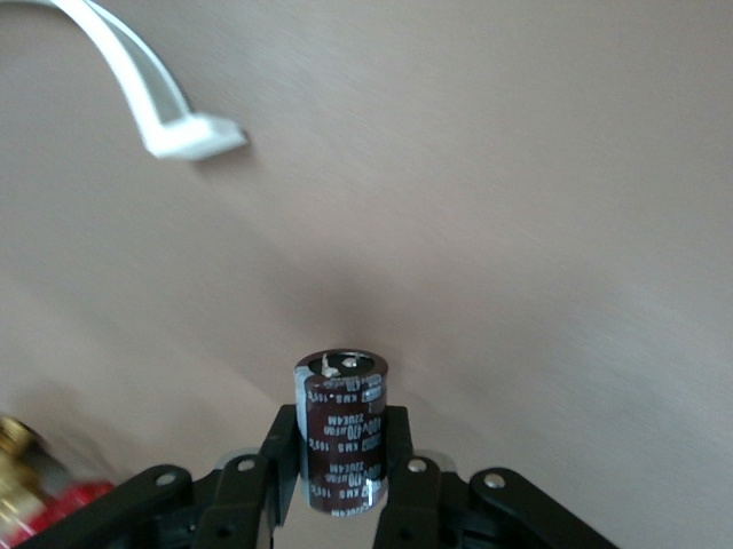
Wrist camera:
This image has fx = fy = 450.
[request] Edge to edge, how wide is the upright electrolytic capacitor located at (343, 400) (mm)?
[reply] It's about 27 mm across.
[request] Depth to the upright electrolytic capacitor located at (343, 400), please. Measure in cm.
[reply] That's 13.1 cm.
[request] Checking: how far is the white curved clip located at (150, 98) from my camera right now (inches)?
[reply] Maybe 5.9 in.
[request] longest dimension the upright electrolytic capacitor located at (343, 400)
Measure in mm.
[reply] I'd guess 52 mm.
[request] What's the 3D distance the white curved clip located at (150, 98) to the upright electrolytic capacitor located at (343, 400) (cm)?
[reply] Around 12.0 cm.
